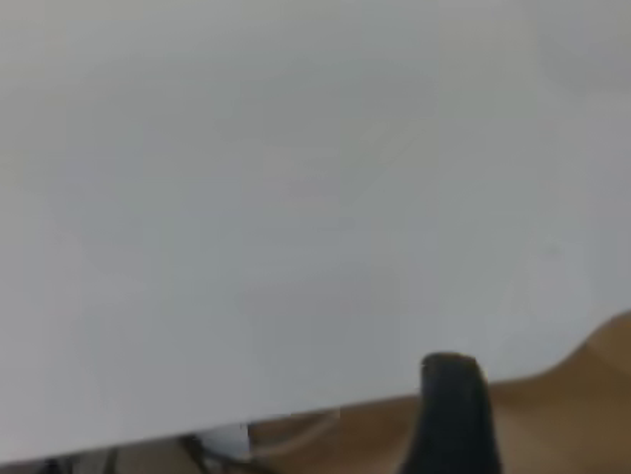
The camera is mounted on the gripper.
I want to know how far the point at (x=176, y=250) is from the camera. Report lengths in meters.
0.506
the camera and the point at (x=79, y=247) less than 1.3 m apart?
yes
